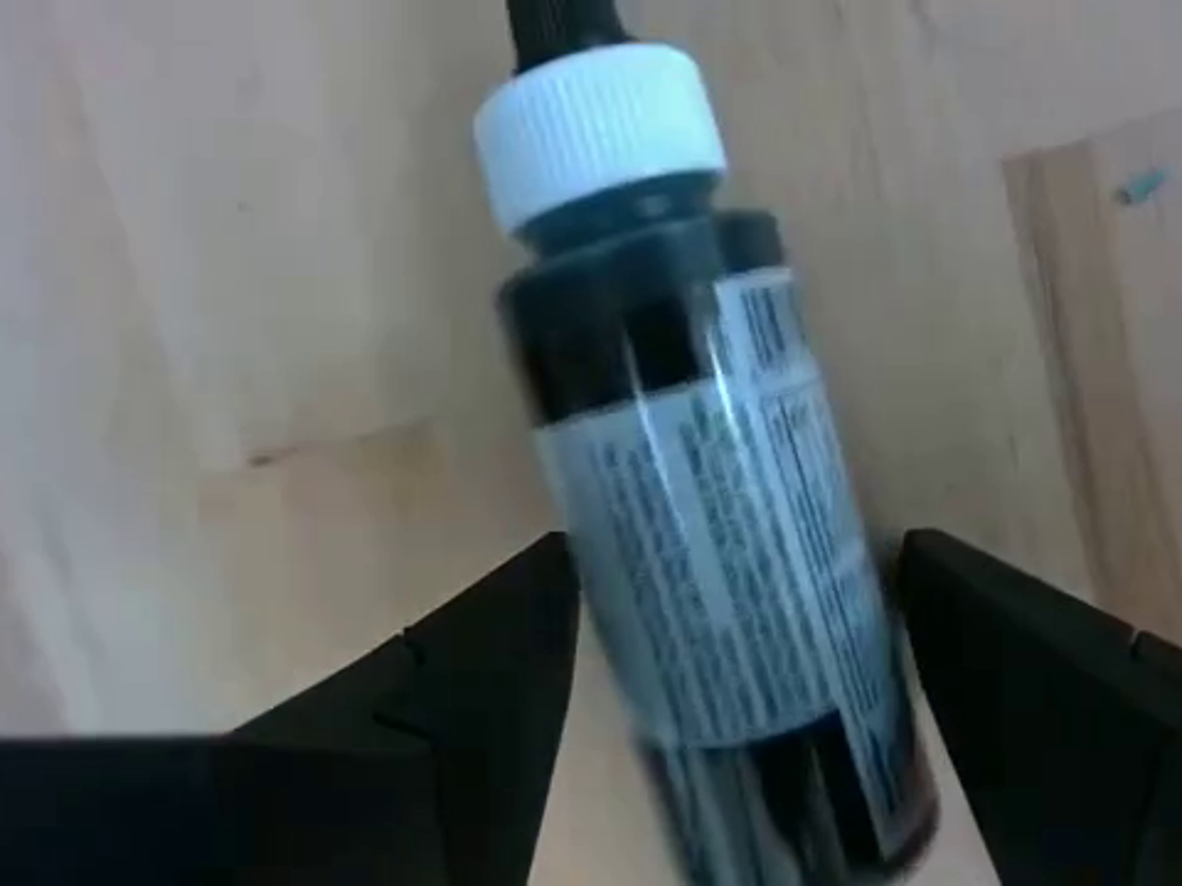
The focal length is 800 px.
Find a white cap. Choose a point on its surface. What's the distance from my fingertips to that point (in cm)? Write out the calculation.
Where the fingertips would meet: at (760, 573), depth ≈ 10.9 cm
White cap: at (597, 124), depth ≈ 8.6 cm
Forward = object depth − fingertip depth = 8.6 − 10.9 = -2.3 cm
Right of the fingertips ≈ -2.0 cm
Down from the fingertips ≈ -5.2 cm
Total distance = √(forward² + right² + down²) = √((-2.3)² + (-2.0)² + (-5.2)²) = 6.0 cm
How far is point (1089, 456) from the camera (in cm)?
10.4
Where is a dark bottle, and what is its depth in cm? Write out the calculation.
Pixel: (690, 446)
Opposite edges: (549, 483), (825, 402)
Apparent size = √((825 − 549)² + (483 − 402)²) = 288 px
Physical size ≈ 3.3 cm
Distance = focal length × physical size ÷ apparent size = 800 × 3.3 ÷ 288 = 9.2 cm
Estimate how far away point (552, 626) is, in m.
0.09
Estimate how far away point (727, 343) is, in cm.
8.5
